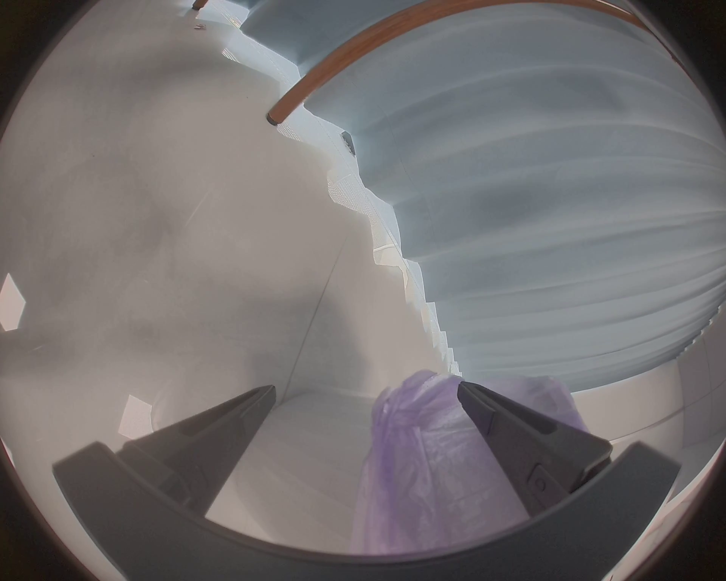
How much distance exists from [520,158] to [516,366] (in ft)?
3.397

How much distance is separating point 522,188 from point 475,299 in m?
0.420

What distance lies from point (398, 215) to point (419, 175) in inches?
4.84

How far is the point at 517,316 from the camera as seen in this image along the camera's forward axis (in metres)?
0.585

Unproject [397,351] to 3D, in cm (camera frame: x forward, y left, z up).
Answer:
(45.6, -8.4, -14.5)

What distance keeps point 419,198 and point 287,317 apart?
0.398 m

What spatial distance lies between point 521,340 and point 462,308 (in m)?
0.348

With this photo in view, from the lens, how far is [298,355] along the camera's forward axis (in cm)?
21.8

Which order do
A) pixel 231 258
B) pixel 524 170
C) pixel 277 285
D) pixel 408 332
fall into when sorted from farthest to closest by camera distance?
pixel 408 332 > pixel 524 170 > pixel 277 285 > pixel 231 258

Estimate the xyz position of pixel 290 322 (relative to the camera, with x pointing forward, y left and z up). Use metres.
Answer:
(0.218, 0.083, -0.037)

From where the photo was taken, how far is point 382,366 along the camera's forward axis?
388 millimetres

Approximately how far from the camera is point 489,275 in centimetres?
50.8

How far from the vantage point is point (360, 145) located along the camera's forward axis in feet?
1.079

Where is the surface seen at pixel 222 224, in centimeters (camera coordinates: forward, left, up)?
(15.6, 13.3, 6.3)

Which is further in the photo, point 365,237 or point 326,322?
point 365,237

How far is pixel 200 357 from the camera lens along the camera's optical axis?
0.411ft

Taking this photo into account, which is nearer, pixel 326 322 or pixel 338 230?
pixel 326 322

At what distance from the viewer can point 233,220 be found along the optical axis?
0.166 metres

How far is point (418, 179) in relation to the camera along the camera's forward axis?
14.64 inches

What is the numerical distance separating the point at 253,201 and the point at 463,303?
0.709 metres

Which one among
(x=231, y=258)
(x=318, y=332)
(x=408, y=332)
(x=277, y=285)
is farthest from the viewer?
(x=408, y=332)

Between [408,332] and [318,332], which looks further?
[408,332]

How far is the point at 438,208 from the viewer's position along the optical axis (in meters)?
0.415
